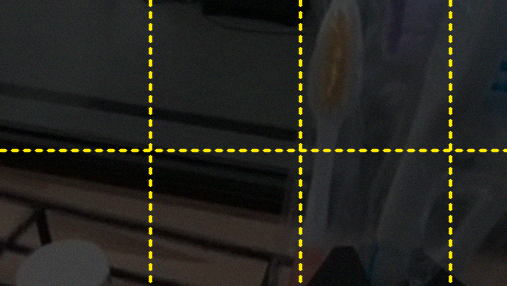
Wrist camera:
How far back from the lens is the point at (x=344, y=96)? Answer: 0.14 m
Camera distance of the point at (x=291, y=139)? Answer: 1.99 m
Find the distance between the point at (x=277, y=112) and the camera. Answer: 2.14 m
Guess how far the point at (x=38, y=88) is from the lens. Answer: 2.19 m
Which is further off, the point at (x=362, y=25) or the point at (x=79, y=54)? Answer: the point at (x=79, y=54)
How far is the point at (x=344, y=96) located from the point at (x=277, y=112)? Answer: 2.01 m
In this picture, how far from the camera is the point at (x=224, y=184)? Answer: 0.34 m
